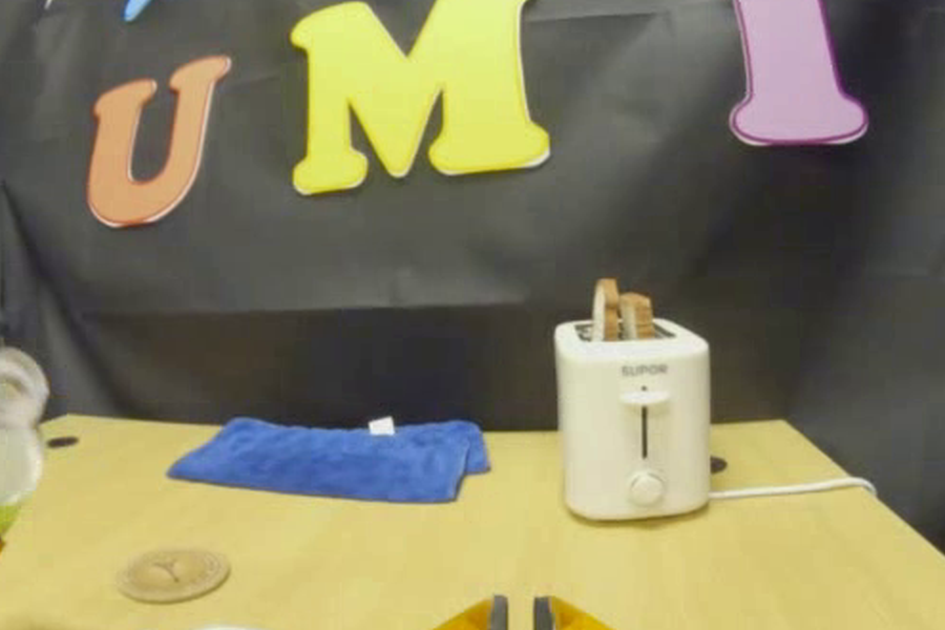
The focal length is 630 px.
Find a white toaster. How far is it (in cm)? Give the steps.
Pixel: (630, 382)
Opposite edges: (559, 421), (708, 418)
Size in pixels = √((708 − 559)² + (421 − 418)²) = 149 px
Real size ≈ 12.3 cm
Distance = focal length × real size ÷ size in pixels = 630 × 12.3 ÷ 149 = 52.0 cm
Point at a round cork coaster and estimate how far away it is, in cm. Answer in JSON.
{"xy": [182, 573], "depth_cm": 42.1}
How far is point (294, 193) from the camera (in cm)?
80.9
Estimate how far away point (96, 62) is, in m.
0.888
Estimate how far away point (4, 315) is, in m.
0.989
